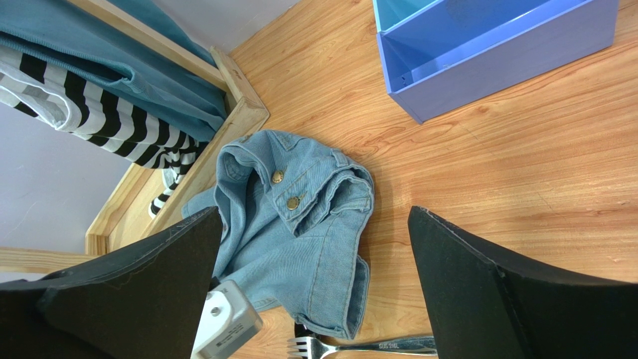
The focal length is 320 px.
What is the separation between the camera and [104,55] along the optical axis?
0.378 metres

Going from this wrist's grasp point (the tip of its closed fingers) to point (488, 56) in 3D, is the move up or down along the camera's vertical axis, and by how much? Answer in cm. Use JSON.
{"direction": "up", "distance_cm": 11.5}

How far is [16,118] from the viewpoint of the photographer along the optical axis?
0.723m

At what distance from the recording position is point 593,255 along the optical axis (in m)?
0.229

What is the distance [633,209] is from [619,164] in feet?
0.110

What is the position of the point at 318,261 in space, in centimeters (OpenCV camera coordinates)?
(0.4, 8.3, 32.2)

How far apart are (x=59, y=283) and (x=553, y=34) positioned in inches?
12.54

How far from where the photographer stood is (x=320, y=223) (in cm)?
36.7

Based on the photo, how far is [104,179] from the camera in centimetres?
84.3

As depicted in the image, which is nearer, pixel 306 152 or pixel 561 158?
pixel 561 158

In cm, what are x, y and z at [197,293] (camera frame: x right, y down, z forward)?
(-4.4, 4.3, 12.0)

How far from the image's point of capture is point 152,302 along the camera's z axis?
8.9cm

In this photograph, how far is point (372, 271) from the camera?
1.097ft

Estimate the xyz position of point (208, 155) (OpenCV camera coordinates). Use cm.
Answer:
(-17.5, -3.8, 52.7)

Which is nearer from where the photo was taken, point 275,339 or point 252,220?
point 275,339

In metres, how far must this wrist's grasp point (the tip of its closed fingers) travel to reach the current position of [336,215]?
0.210

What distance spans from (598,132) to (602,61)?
0.062m

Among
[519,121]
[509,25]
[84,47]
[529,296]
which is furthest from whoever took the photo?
[84,47]

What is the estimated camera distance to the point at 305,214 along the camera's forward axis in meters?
0.378

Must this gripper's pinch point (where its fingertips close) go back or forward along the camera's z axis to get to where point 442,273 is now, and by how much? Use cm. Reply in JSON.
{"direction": "back", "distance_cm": 4.0}

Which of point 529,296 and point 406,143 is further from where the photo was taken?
point 406,143

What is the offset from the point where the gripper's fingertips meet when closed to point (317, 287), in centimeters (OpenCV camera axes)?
(0.3, 8.9, 16.3)

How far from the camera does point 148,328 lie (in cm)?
8.7

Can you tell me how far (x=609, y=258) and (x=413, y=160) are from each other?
0.567 ft

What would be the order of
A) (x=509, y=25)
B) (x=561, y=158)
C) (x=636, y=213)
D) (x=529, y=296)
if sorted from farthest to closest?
(x=509, y=25), (x=561, y=158), (x=636, y=213), (x=529, y=296)

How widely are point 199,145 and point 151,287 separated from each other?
477mm

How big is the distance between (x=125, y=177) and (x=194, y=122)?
1.235 ft
